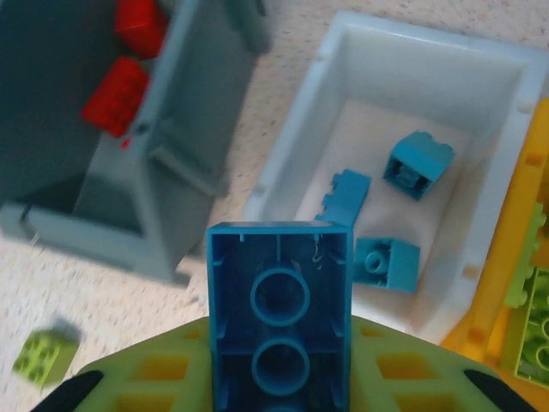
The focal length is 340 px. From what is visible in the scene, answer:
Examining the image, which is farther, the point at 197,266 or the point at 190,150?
the point at 197,266

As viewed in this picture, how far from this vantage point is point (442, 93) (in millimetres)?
218

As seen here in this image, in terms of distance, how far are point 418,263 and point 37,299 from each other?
30.9 cm

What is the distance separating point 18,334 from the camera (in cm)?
28.2

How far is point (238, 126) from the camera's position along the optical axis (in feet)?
0.949

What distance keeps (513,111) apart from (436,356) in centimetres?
15.6

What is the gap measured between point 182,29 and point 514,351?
25.7 cm

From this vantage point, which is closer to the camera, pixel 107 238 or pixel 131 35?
pixel 107 238

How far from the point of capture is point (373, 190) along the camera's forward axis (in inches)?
9.84

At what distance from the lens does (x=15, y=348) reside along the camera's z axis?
27.9 centimetres

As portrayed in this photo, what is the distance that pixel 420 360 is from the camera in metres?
0.069

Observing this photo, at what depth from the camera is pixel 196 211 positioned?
0.778 feet

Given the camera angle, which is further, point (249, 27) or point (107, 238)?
point (249, 27)

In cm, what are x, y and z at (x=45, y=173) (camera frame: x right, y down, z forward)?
(-18.3, -2.8, 26.4)

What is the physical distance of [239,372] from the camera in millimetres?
77

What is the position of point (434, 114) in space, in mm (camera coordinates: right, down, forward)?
(115, -69, 242)

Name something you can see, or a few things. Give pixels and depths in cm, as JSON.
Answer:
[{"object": "blue brick", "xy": [278, 299], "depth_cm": 8.0}, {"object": "white bin", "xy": [377, 60], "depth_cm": 21.5}]
